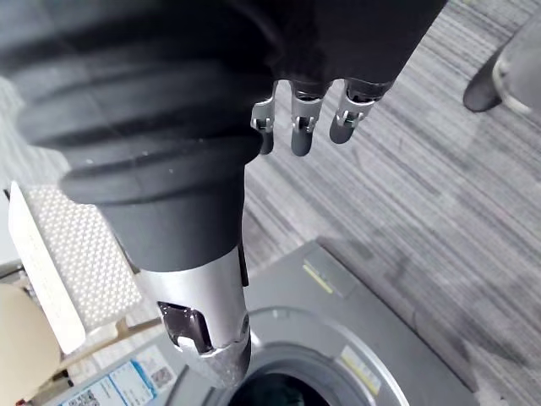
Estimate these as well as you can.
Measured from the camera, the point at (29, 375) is 720 mm away.
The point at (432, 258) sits 589 mm from the camera.
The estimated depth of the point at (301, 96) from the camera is 140 mm.
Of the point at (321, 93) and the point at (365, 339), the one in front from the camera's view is the point at (321, 93).
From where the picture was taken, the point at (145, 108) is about 47 mm away.
